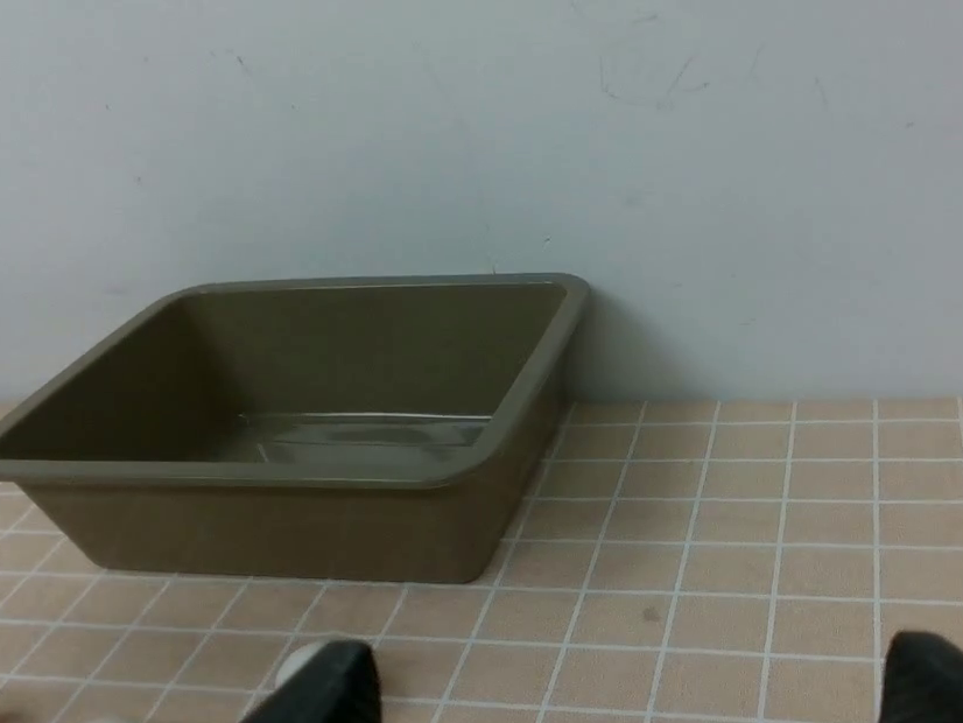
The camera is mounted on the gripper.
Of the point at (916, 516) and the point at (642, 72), the point at (642, 72) is higher.
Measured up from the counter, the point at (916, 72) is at 7.7 inches.
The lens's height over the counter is 13.6 inches.
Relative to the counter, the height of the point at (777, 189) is 5.4 inches.
